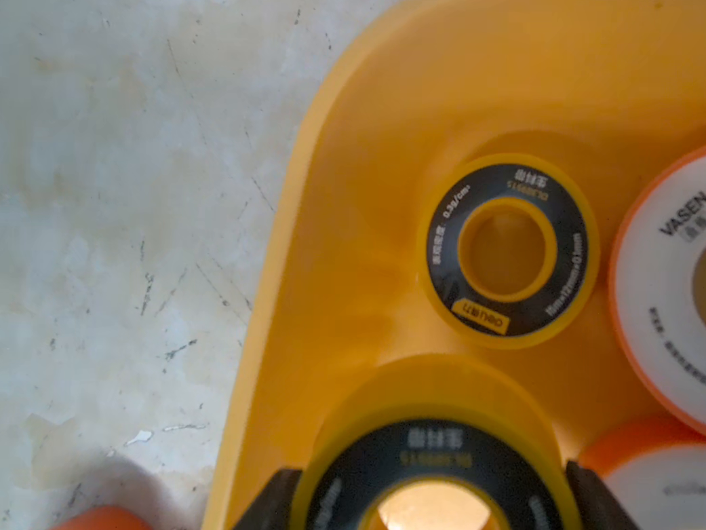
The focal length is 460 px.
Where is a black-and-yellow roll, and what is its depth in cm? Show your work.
Position in the image: (443, 421)
Edges: (293, 503), (574, 503)
Span in the image = 574 − 293 = 281 px
Real span ≈ 4.6 cm
Distance = focal length × real span / span in the image = 460 × 4.6 / 281 = 7.5 cm
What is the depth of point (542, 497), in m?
0.074
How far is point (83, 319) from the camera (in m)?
0.198
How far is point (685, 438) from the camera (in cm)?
11.5
